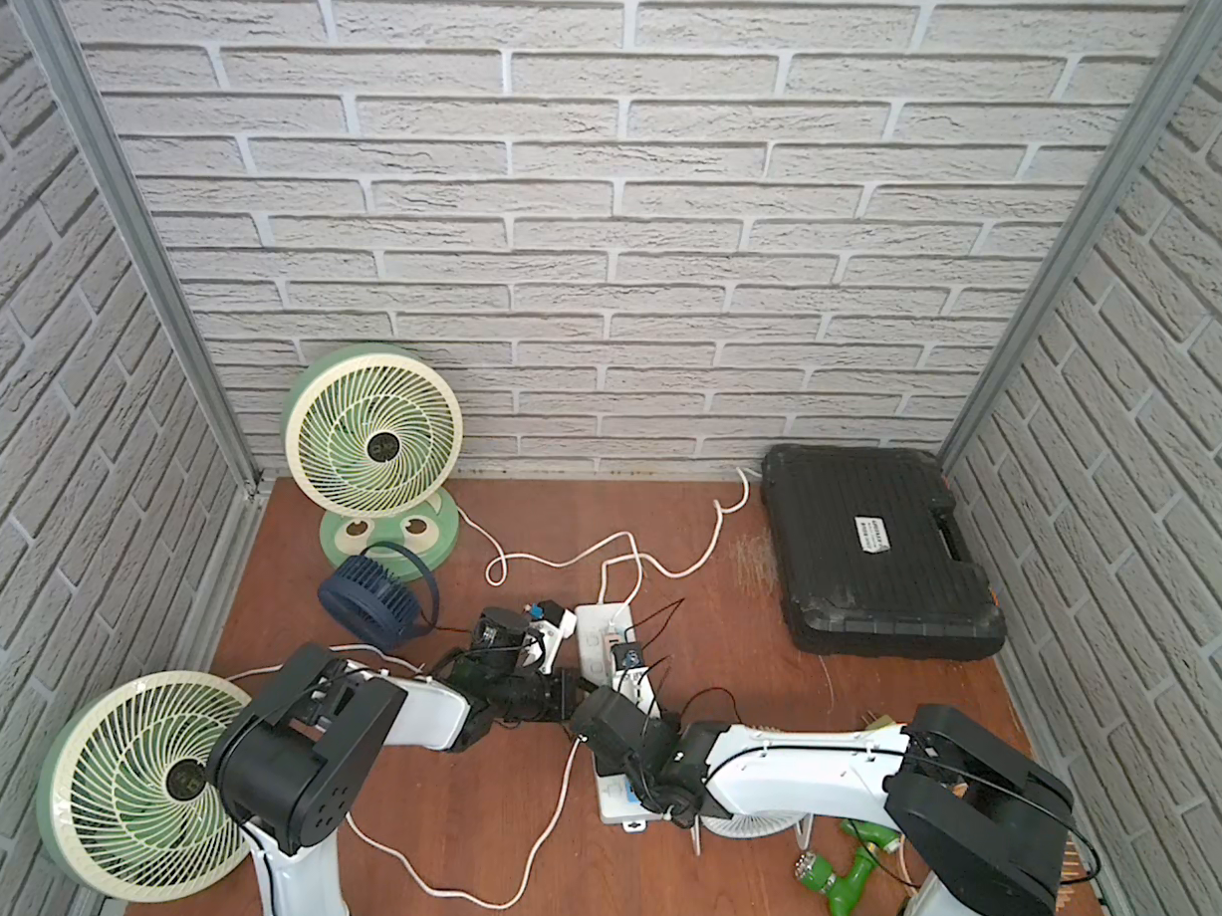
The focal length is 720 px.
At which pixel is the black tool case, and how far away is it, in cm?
(874, 558), 104.3 cm
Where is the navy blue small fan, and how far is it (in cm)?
(368, 603), 92.3 cm
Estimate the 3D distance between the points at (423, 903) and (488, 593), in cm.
42.9
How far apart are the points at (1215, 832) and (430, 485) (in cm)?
97.4
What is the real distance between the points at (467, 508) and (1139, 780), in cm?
95.2
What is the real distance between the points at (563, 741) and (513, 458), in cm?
51.3
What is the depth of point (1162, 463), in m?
0.801
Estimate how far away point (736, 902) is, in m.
0.815
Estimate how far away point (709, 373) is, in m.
1.111
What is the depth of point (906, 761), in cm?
49.9
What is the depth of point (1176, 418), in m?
0.784
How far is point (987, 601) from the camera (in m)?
0.988
